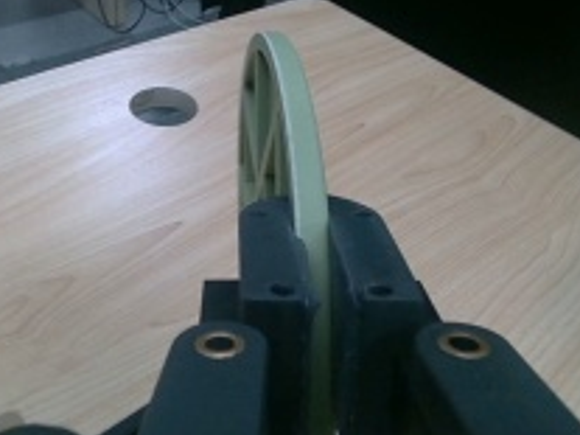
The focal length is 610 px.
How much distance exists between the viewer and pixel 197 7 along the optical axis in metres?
1.76

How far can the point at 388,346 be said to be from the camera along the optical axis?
0.263 feet

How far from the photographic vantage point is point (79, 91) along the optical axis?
0.43 metres

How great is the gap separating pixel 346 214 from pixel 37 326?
0.768 feet

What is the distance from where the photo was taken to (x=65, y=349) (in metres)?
0.28

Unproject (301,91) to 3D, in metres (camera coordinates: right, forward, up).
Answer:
(0.002, 0.125, 0.026)

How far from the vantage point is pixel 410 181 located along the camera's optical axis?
0.42 metres

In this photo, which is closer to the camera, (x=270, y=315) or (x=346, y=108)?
(x=270, y=315)

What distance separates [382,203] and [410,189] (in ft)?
0.09

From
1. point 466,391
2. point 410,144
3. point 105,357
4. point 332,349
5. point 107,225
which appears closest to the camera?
point 466,391

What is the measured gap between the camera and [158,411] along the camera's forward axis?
0.198 ft

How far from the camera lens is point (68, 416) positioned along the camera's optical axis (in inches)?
10.19

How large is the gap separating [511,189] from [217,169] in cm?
20.4

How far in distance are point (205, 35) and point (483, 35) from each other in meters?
0.70

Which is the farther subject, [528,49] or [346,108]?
[528,49]

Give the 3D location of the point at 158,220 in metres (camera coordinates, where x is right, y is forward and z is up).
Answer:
(-0.078, 0.353, -0.002)

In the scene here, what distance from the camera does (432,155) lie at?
0.45 m

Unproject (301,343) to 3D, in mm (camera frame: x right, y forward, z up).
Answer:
(1, 79, -16)

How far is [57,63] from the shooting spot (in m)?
1.47

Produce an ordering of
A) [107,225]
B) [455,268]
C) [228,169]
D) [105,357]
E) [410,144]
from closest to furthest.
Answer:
[105,357]
[107,225]
[455,268]
[228,169]
[410,144]

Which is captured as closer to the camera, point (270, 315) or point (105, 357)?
point (270, 315)

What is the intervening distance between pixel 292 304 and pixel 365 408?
0.02 meters

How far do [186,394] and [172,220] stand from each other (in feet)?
0.98
